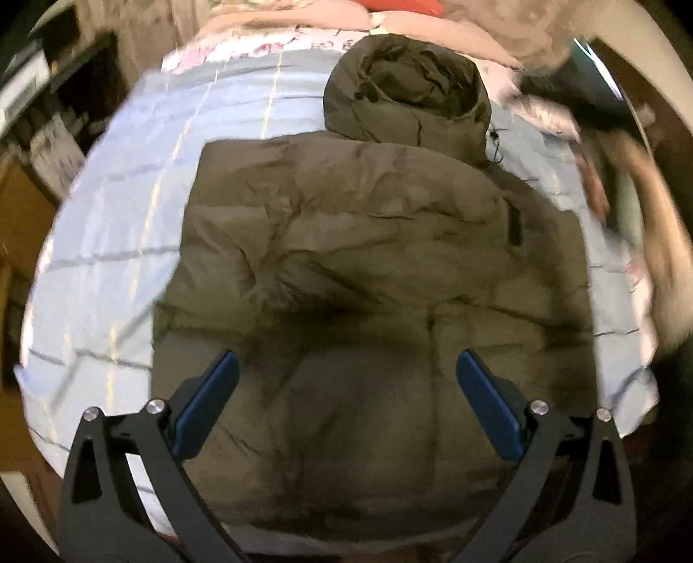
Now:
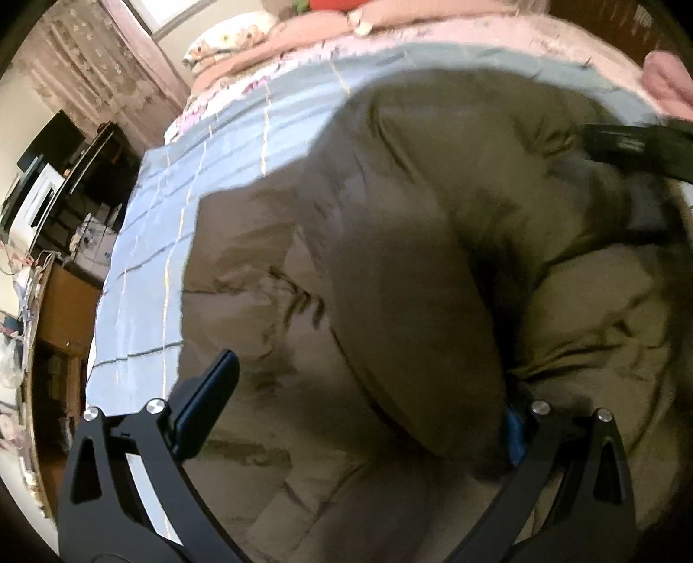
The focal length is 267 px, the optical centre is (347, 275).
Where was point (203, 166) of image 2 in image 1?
[205, 106]
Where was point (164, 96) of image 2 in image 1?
[172, 22]
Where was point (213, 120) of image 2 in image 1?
[220, 66]
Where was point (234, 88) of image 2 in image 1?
[245, 41]
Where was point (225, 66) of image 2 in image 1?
[243, 18]
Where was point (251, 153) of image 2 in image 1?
[254, 111]
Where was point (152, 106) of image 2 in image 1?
[157, 28]
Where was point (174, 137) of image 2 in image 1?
[175, 68]
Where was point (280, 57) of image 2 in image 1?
[295, 28]
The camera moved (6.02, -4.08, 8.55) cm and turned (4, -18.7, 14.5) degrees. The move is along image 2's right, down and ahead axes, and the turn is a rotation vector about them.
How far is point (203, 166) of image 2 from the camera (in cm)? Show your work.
In image 1: (205, 106)
Lens distortion: too large to triangulate
Depth ≈ 42.7 cm
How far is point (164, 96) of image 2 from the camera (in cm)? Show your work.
In image 1: (172, 22)
Lens distortion: too large to triangulate
Depth ≈ 91.5 cm
